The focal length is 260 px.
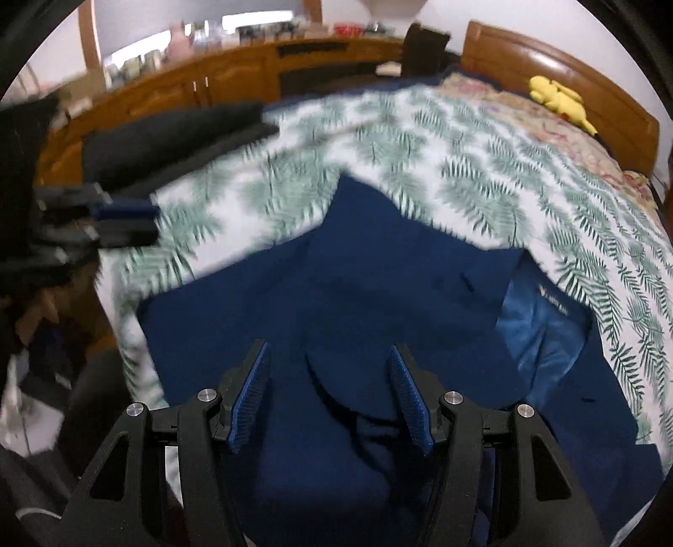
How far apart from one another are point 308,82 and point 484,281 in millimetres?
1377

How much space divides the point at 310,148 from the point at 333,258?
30.1 centimetres

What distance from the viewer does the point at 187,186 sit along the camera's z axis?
1.093 ft

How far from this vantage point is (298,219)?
0.28 metres

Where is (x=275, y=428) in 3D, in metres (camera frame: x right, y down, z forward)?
(-0.028, 0.079, 0.118)

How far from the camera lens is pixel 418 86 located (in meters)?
0.81

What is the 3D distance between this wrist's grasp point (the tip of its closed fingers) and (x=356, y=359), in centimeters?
2.2

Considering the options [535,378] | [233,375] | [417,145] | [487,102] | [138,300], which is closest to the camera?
[233,375]

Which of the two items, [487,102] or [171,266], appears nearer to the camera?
[171,266]

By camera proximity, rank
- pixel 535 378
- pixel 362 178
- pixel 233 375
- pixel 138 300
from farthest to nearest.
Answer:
1. pixel 362 178
2. pixel 138 300
3. pixel 535 378
4. pixel 233 375

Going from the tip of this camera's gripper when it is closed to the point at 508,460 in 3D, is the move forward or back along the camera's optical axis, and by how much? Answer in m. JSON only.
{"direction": "back", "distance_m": 0.081}

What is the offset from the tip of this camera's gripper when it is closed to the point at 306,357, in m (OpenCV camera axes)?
(-0.014, 0.010, 0.016)

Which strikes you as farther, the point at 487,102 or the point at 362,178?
the point at 487,102

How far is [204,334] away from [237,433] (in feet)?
0.34

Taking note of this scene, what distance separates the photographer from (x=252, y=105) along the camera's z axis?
0.38 m

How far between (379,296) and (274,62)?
1261mm

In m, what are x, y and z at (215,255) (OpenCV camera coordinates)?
(-0.113, -0.023, 0.240)

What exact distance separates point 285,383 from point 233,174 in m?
0.33

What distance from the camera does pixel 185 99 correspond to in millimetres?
721

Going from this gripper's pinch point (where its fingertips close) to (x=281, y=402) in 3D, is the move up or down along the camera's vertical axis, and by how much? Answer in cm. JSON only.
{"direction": "down", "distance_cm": 3.2}

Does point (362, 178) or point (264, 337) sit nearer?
point (264, 337)

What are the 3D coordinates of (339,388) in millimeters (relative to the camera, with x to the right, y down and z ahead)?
(5, 58, 129)

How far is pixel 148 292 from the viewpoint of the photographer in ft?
0.66

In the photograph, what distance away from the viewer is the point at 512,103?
32.48 inches

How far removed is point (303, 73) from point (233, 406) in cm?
144.8

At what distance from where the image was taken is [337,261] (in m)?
0.20

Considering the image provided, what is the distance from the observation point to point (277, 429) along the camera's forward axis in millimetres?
118
